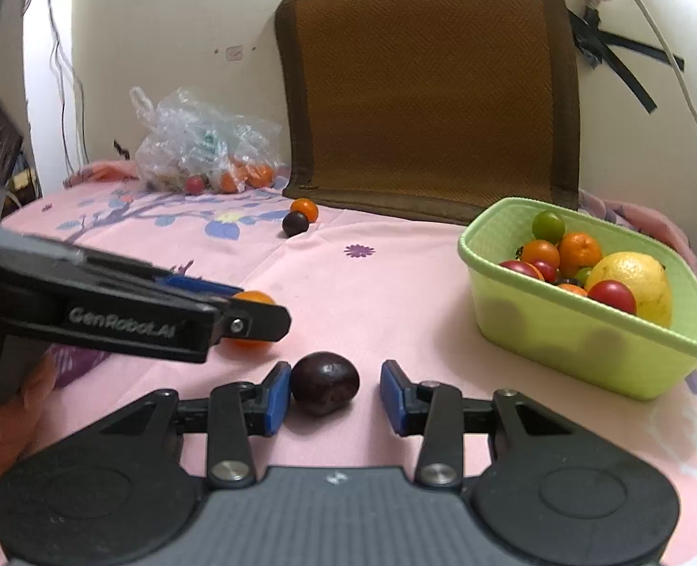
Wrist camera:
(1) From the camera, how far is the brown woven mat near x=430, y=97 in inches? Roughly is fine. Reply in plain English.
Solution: It's about 15 inches away.
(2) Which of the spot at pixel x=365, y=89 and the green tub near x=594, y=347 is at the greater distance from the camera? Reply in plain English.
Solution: The spot at pixel x=365, y=89 lies farther out.
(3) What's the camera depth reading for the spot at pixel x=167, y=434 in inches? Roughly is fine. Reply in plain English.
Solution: Roughly 3 inches.
